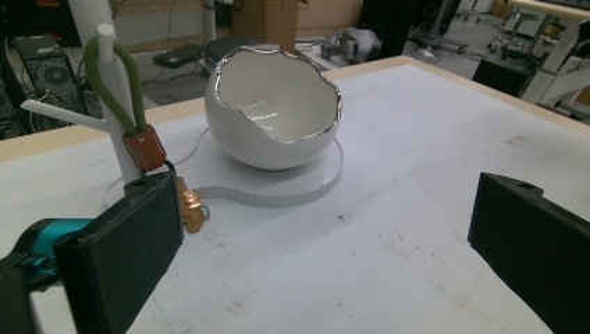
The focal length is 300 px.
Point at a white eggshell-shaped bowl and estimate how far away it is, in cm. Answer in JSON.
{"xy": [273, 100], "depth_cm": 34.7}
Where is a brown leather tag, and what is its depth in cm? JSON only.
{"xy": [144, 146], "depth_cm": 22.9}
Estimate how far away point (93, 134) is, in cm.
37.0
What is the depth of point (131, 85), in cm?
20.5
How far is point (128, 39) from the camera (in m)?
1.778
